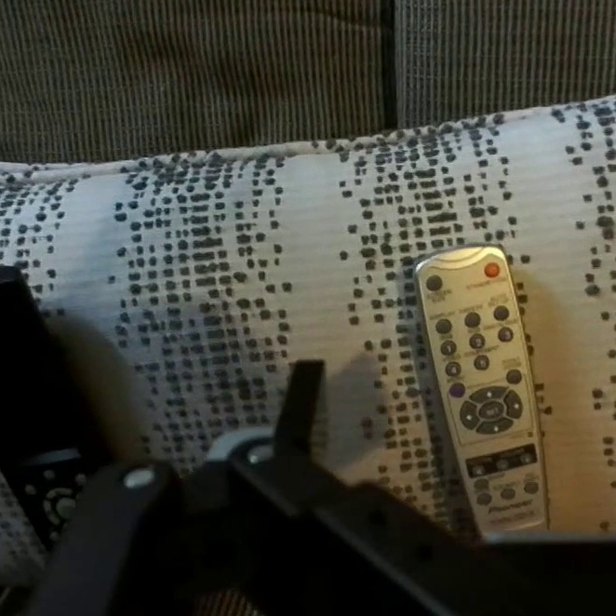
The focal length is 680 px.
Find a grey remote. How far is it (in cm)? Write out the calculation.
Position in the image: (465, 284)
Edge pixels: (442, 400), (533, 382)
Span in the image = √((533 - 442)² + (400 - 382)²) = 93 px
Physical span ≈ 4.5 cm
Distance from the camera = focal length × physical span / span in the image = 680 × 4.5 / 93 = 32.9 cm
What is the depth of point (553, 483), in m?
0.359
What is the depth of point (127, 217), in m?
0.355
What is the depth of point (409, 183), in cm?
35.0
